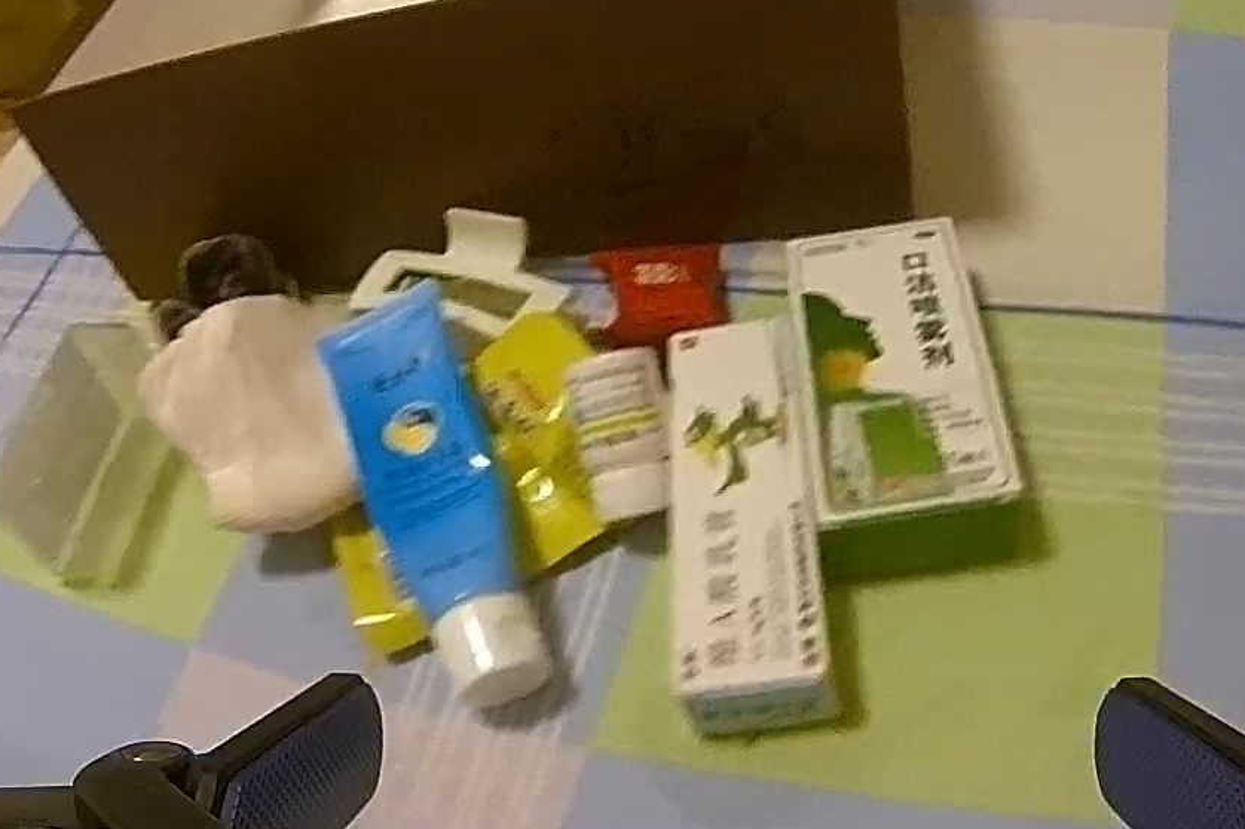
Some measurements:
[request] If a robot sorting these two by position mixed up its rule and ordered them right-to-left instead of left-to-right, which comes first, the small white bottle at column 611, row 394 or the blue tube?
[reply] The small white bottle
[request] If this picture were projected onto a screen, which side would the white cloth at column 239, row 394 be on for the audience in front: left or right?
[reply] Left
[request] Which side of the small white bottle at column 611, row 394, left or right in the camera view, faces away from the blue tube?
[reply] Right
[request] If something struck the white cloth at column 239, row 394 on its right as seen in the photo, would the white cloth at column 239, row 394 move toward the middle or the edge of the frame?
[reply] The edge
